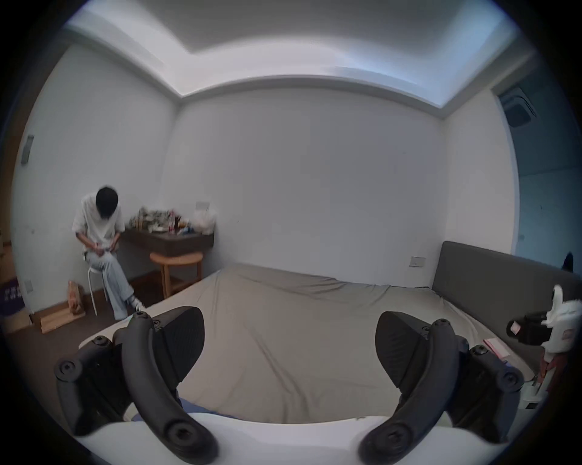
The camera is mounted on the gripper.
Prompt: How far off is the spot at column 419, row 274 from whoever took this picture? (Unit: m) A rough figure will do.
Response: 1.3 metres or so.

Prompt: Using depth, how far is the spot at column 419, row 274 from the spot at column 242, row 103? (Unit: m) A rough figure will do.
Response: I'd say 2.6 metres.

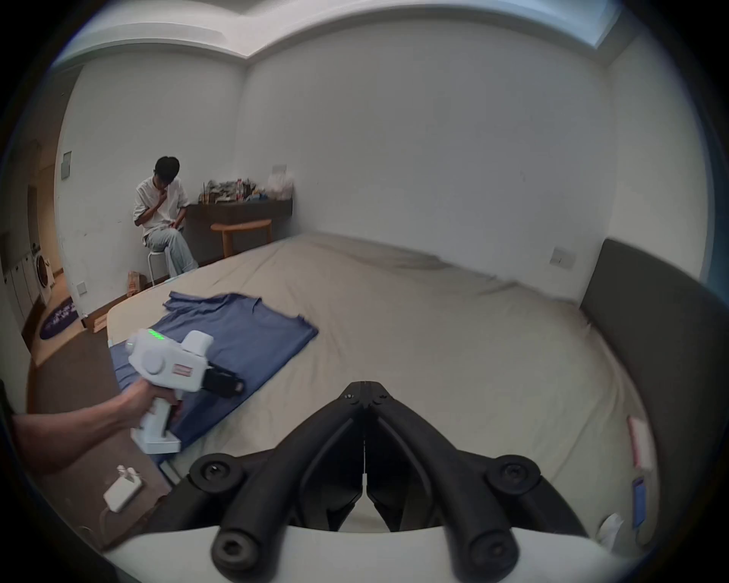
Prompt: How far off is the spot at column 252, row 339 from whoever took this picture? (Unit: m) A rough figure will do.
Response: 0.5 metres or so.

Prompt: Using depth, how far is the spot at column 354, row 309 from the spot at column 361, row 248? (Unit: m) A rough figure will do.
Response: I'd say 0.7 metres.

